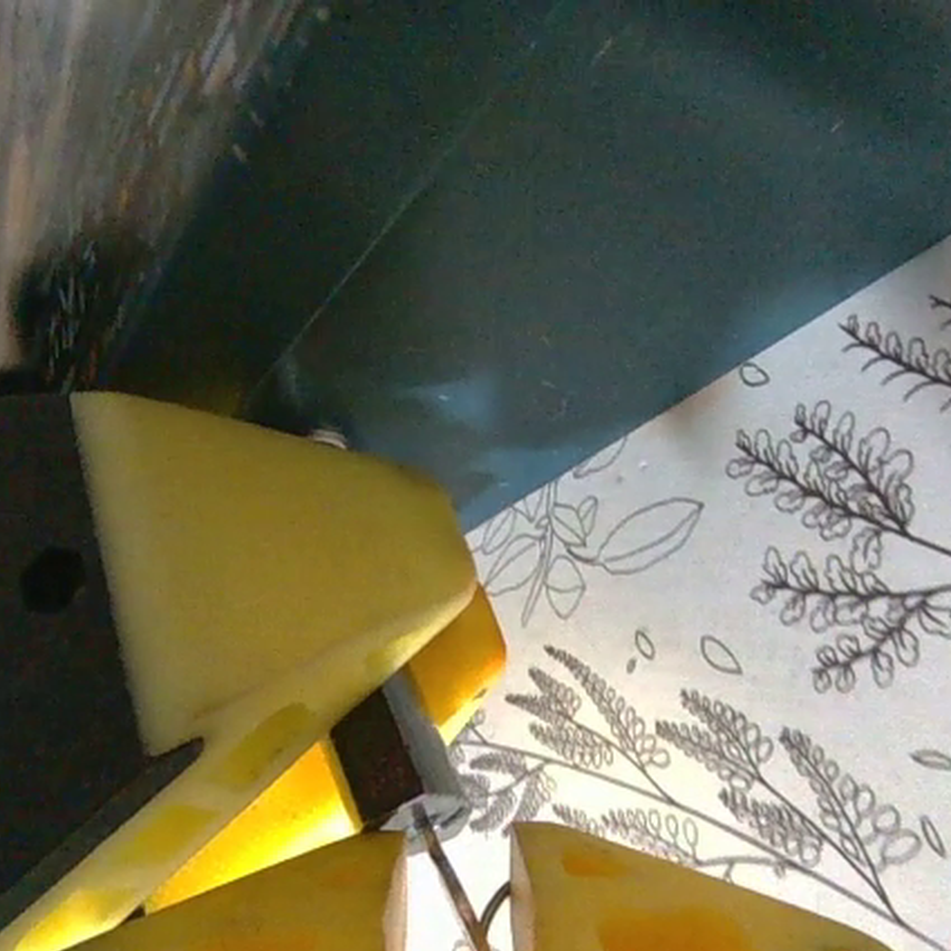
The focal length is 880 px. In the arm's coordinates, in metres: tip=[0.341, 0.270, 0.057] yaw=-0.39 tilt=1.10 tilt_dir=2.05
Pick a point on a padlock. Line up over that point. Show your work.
Padlock: at (377, 764)
Going straight down, the gripper lands at: (456, 869)
Offset right in the image ≈ -0.001 m
Offset up in the image ≈ 0.011 m
Image right, in the arm's axes = (cos(yaw), sin(yaw)) = (cos(-0.39), sin(-0.39)) = (0.925, -0.380)
Image up, in the arm's axes = (-sin(yaw), cos(yaw)) = (0.380, 0.925)
Move = offset right * image right + offset up * image up = -0.001 * (0.925, -0.380) + 0.011 * (0.380, 0.925) = (0.003, 0.011) m
Goal = tip + move = (0.341, 0.270) + (0.003, 0.011) = (0.344, 0.281) m
Length of the move = sqrt(0.003^2 + 0.011^2) = 0.011 m
Lined up to begin with (within 0.02 m)? 0.011 < 0.02, so yes
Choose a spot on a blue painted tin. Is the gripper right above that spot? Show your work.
Blue painted tin: at (618, 200)
Going straight down, the gripper lands at: (456, 869)
Offset right in the image ≈ 0.031 m
Offset up in the image ≈ 0.061 m
Image right, in the arm's axes = (cos(yaw), sin(yaw)) = (cos(-0.39), sin(-0.39)) = (0.925, -0.380)
Image up, in the arm's axes = (-sin(yaw), cos(yaw)) = (0.380, 0.925)
Move = offset right * image right + offset up * image up = 0.031 * (0.925, -0.380) + 0.061 * (0.380, 0.925) = (0.052, 0.045) m
Goal = tip + move = (0.341, 0.270) + (0.052, 0.045) = (0.393, 0.315) m
Length of the move = sqrt(0.052^2 + 0.045^2) = 0.069 m
Lined up (within 0.02 m)? 0.069 >= 0.02, so no
